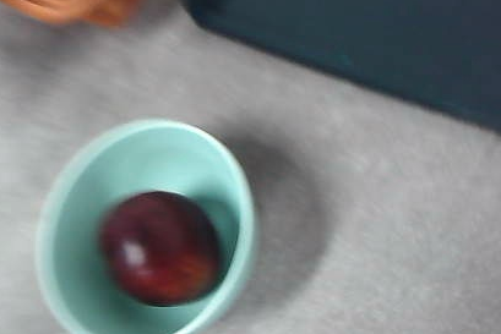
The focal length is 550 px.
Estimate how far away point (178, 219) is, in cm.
27.1
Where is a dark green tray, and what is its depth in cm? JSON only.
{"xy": [444, 23], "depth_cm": 28.8}
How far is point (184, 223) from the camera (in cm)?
27.1
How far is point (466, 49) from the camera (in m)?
0.28
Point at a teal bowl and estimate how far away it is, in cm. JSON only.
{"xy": [156, 154], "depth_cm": 29.6}
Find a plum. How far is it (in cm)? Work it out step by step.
Pixel: (158, 237)
Endpoints: (140, 195), (183, 302)
Size in pixels = sqrt((183 - 140)^2 + (302 - 195)^2) = 115 px
Real size: about 5.9 cm
Distance from the camera = focal length * real size / size in pixels = 550 * 5.9 / 115 = 28.2 cm
